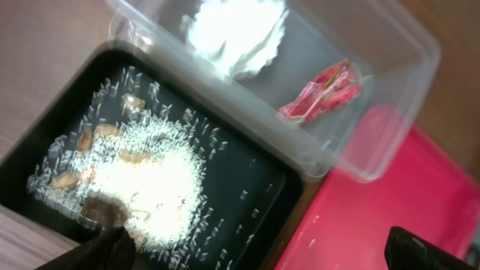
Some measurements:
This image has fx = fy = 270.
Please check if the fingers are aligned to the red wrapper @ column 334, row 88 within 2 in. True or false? false
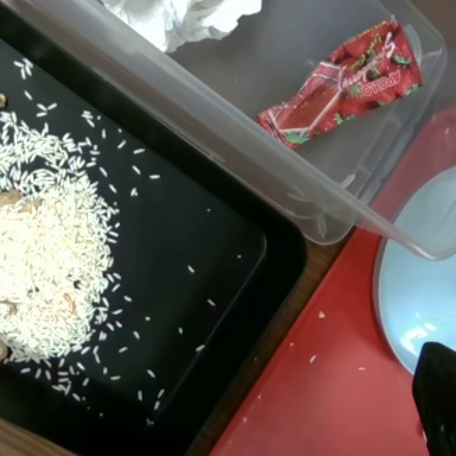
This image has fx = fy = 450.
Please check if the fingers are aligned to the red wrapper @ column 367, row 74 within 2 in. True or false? false
